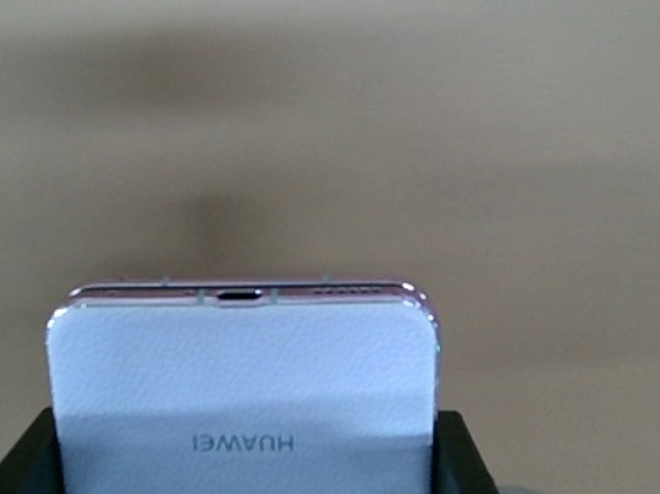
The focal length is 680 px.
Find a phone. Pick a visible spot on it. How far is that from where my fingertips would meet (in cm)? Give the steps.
Where the fingertips would meet: pixel (251, 434), depth ≈ 16.4 cm
Phone: pixel (243, 422), depth ≈ 13.6 cm
Ahead = object depth - fingertip depth = 13.6 - 16.4 = -2.8 cm
Right of the fingertips ≈ 0.0 cm
Down from the fingertips ≈ -1.3 cm
Straight-line distance = sqrt(ahead^2 + right^2 + down^2) = sqrt((-2.8)^2 + 0.0^2 + (-1.3)^2) = 3.1 cm
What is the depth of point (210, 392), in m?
0.135
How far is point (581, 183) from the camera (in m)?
0.272
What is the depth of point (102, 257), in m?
0.264
